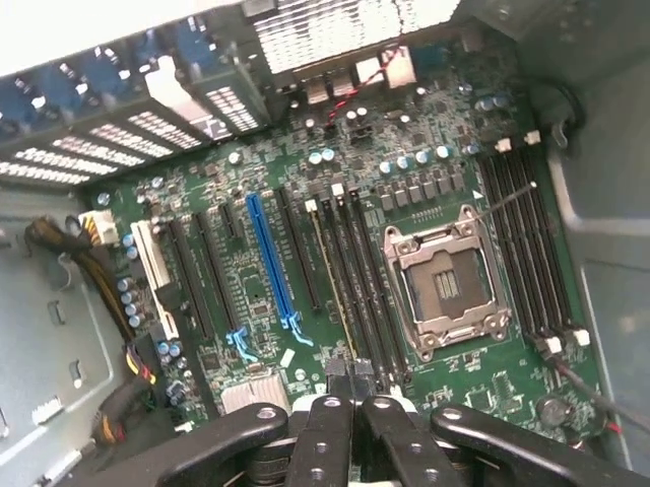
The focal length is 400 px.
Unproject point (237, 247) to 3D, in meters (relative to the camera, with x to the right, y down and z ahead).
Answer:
(-0.063, -0.001, 0.292)

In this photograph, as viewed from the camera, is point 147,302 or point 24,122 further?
point 147,302

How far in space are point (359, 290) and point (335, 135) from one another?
113 millimetres

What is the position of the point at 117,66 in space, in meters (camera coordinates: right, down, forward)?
(-0.089, -0.079, 0.171)

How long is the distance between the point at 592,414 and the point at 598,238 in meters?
0.14

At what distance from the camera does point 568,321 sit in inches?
11.32

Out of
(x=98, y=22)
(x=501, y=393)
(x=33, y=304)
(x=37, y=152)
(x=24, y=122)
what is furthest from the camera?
(x=501, y=393)

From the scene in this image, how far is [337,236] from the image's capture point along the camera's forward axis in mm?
284

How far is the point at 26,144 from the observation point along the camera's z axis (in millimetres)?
188

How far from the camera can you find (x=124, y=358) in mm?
288

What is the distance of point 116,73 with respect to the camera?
6.65 inches

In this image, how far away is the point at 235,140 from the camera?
0.29 meters

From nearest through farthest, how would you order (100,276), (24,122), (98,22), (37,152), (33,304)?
(98,22), (24,122), (37,152), (33,304), (100,276)

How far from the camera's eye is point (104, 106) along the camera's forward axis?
179 millimetres

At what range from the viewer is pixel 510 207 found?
0.28 meters

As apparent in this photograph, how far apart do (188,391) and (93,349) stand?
0.07 m

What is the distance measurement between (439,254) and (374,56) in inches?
5.55

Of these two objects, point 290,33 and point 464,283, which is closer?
point 290,33

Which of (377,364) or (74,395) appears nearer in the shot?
(74,395)

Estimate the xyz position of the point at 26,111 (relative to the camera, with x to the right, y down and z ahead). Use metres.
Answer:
(-0.131, -0.061, 0.174)

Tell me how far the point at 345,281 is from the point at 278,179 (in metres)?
0.09

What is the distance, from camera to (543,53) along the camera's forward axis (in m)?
0.25

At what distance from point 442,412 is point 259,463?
4.7cm
